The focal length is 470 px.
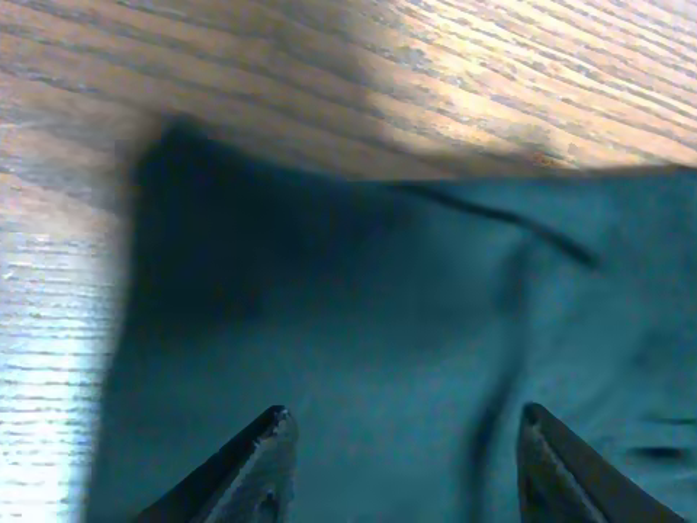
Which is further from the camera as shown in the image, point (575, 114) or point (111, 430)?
point (575, 114)

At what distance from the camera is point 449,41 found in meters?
0.175

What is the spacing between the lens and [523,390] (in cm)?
19.0

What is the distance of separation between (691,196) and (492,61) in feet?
0.398

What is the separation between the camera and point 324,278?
0.164m

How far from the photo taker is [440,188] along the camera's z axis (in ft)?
0.575

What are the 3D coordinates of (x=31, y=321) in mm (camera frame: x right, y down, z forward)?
(-91, 17, 145)

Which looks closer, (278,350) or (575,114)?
(278,350)

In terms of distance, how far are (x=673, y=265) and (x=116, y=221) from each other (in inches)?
9.15

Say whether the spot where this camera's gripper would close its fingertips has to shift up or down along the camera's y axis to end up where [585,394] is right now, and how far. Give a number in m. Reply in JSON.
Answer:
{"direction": "down", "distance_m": 0.026}

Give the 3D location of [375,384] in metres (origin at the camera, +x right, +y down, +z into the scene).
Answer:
(0.010, 0.045, 0.173)

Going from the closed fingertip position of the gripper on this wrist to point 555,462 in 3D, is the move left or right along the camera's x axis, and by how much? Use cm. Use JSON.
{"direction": "right", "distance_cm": 2.2}

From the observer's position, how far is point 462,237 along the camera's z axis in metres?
0.176

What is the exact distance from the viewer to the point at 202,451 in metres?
0.160

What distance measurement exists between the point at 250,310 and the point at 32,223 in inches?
2.59

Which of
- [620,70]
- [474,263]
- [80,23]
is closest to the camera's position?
[80,23]

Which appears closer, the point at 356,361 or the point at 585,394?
the point at 356,361

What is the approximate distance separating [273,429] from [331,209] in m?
0.093

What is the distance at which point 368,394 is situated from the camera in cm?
17.3

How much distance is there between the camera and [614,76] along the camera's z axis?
0.199 m

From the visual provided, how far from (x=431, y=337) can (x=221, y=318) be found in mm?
75

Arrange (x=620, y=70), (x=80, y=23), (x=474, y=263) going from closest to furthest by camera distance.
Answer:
1. (x=80, y=23)
2. (x=474, y=263)
3. (x=620, y=70)

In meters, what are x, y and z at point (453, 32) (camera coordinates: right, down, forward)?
(0.040, -0.087, 0.175)

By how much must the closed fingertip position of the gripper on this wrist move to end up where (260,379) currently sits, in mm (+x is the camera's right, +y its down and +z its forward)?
(-38, 6, 67)

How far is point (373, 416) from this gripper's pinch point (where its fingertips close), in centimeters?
8.3

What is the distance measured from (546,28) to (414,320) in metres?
0.132

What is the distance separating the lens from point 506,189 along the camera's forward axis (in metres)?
0.182
